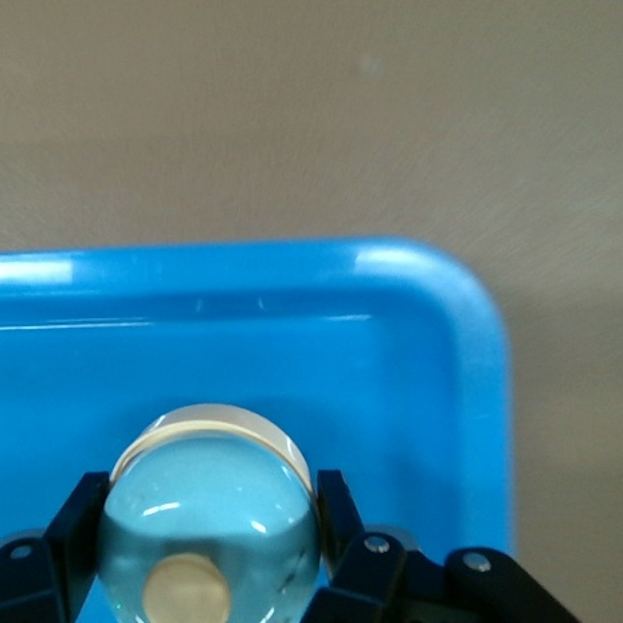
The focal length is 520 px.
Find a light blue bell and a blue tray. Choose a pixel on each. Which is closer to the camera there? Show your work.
Light blue bell: at (212, 496), depth ≈ 12.2 cm
Blue tray: at (215, 334), depth ≈ 18.0 cm
Compare the depths: 12.2 < 18.0
Closer to the camera: light blue bell
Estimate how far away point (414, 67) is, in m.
0.18
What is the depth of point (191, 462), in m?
0.13
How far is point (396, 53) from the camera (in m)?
0.18
